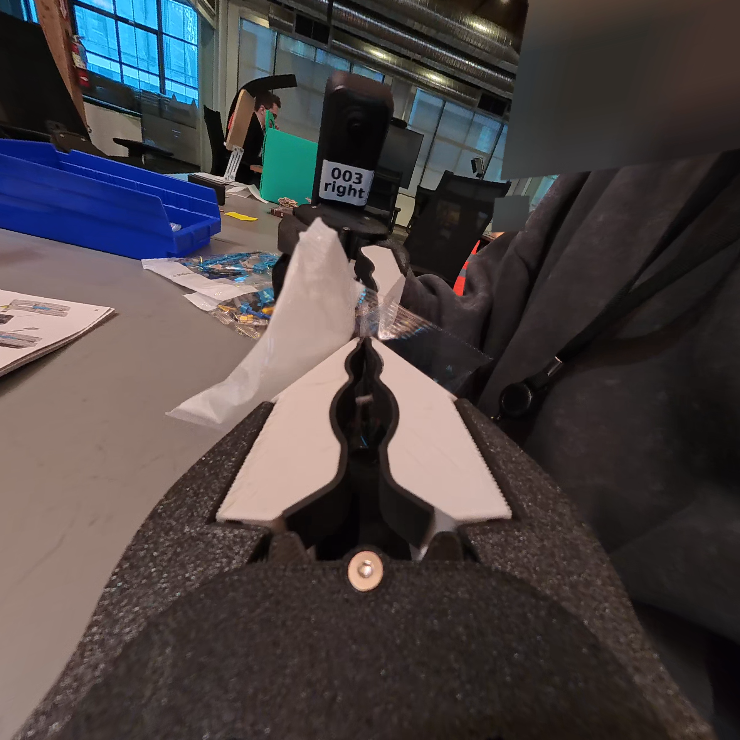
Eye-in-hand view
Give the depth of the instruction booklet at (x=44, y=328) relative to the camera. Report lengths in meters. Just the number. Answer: 0.292
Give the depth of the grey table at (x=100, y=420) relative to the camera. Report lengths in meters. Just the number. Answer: 0.232
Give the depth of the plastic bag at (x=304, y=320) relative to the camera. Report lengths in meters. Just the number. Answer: 0.131
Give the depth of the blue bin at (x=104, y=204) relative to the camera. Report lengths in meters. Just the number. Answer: 0.437
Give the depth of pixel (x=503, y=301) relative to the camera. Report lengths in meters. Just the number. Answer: 0.349
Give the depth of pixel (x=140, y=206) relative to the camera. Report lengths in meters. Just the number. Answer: 0.439
